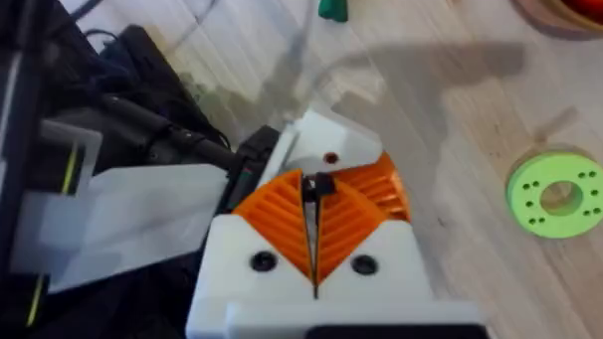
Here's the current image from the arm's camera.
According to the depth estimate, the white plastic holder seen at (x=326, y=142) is 21.9 centimeters from the camera.
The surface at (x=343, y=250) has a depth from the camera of 14.9 centimeters.
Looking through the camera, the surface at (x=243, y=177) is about 21.8 centimeters away.
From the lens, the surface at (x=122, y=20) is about 42.3 centimeters away.
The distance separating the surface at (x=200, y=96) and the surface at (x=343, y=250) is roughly 33.1 centimeters.
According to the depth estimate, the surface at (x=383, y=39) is 36.7 centimeters from the camera.
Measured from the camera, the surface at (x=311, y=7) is 37.4 centimeters away.
